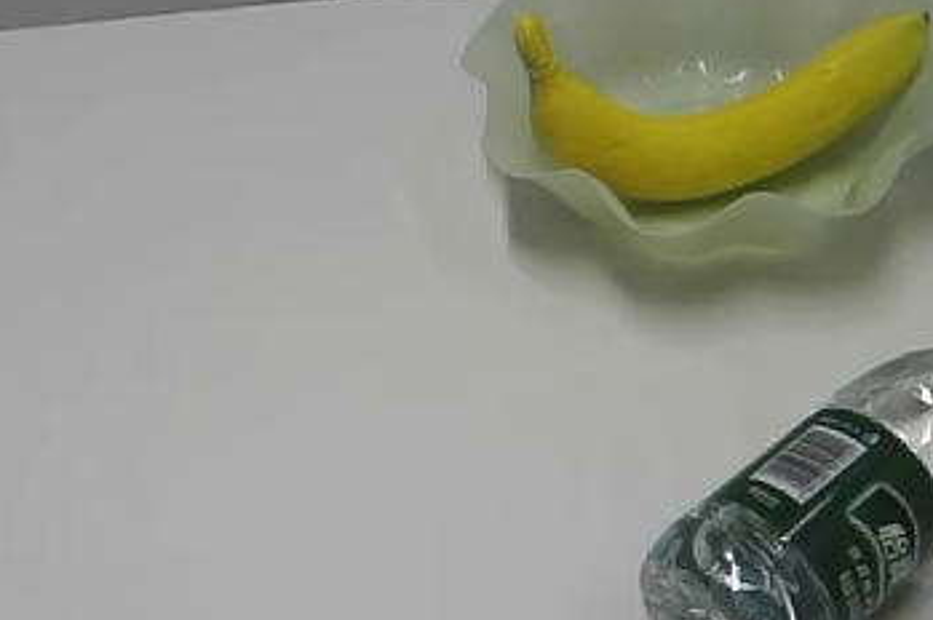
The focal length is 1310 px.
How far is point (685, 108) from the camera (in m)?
0.62
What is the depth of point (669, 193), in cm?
54.4
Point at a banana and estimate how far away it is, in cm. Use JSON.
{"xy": [645, 156], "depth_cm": 53.3}
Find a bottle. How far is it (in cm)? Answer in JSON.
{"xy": [776, 570], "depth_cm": 36.6}
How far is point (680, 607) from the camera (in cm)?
38.5
